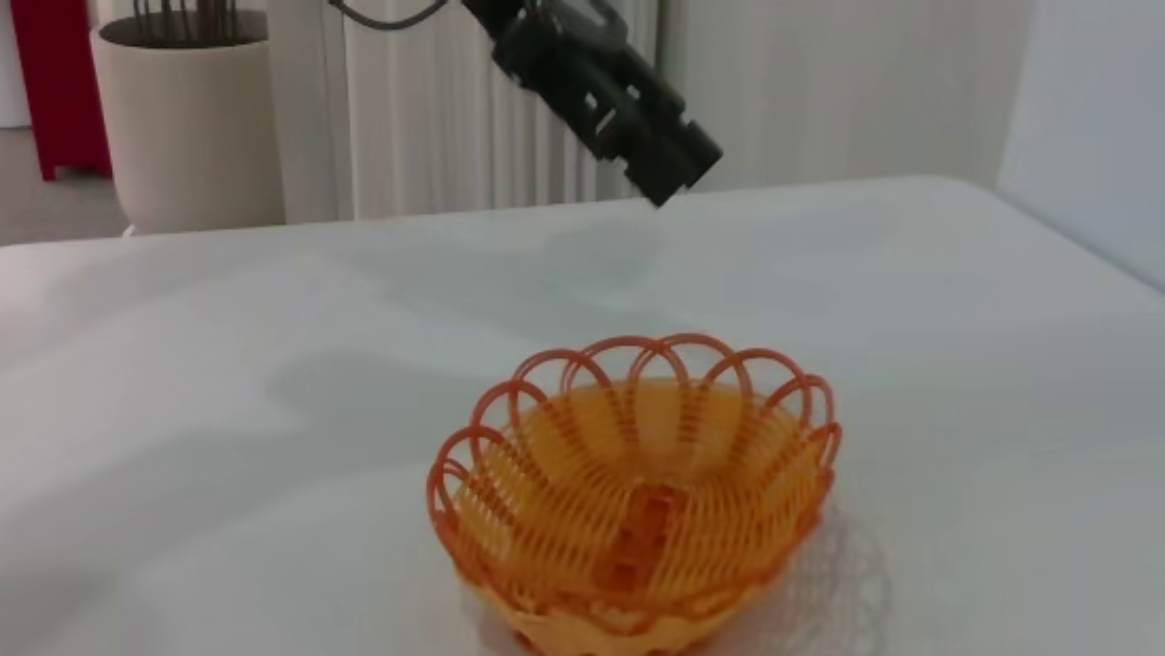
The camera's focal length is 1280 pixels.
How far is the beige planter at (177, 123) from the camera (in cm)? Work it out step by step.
Real size: about 28.0 cm
Endpoints: (107, 130), (272, 115)
Size in the image = sqrt((272 - 107)^2 + (130 - 115)^2) = 166 px
Depth = focal length * real size / size in the image = 1280 * 28.0 / 166 = 215.9 cm
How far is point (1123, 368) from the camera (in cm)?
56.7
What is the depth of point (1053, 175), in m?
0.712
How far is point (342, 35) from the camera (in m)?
1.772
